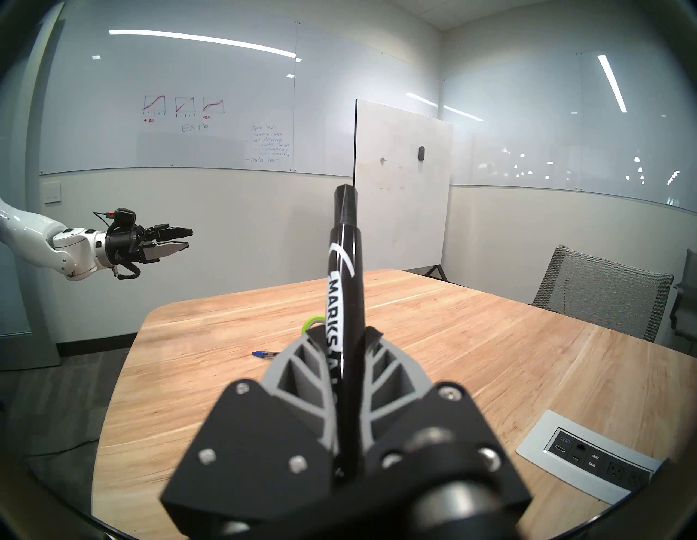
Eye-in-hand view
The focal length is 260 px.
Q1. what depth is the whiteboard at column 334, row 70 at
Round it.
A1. 206 cm

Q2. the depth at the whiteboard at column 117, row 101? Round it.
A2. 133 cm

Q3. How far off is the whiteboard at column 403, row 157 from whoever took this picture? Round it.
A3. 231 cm

